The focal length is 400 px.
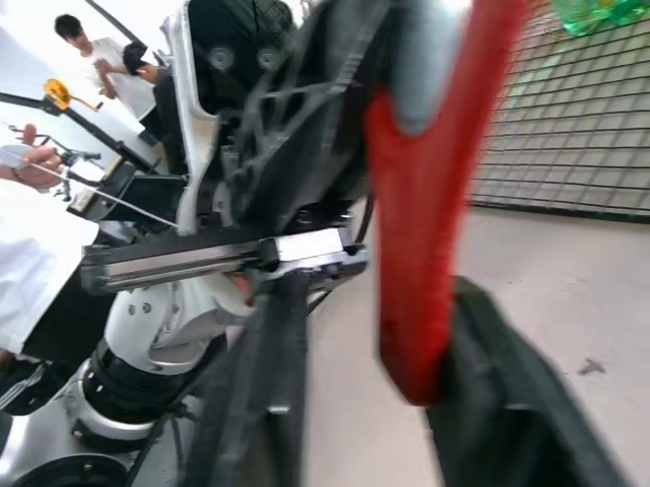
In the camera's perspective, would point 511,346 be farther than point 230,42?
No

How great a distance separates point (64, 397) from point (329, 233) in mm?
237

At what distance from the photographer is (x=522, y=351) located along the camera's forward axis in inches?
2.49

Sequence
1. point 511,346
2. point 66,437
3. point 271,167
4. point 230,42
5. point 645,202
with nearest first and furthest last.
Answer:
point 511,346 < point 271,167 < point 230,42 < point 645,202 < point 66,437

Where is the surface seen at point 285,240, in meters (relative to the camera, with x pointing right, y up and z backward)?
(-0.008, 0.000, -0.102)

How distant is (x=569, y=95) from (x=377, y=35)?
238mm

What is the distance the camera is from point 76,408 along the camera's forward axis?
0.241 m

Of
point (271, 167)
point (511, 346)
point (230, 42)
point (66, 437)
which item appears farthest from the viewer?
point (66, 437)

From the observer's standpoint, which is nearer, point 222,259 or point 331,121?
point 331,121

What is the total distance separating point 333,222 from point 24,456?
0.243m

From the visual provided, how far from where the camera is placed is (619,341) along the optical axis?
15.8 centimetres

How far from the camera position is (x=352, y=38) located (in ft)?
0.213

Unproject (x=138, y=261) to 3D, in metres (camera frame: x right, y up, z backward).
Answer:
(-0.044, -0.005, -0.097)

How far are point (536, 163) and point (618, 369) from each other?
12.4cm

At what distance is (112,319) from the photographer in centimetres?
22.0

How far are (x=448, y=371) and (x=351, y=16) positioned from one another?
0.060 m

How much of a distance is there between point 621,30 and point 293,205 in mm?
267

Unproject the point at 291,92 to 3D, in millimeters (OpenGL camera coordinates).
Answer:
(-5, 29, -78)

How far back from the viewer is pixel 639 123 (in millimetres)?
199

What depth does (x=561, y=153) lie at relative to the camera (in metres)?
0.223

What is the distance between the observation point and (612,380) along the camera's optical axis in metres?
0.152

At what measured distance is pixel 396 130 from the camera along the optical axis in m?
0.061

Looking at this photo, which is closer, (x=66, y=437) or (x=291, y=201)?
(x=291, y=201)
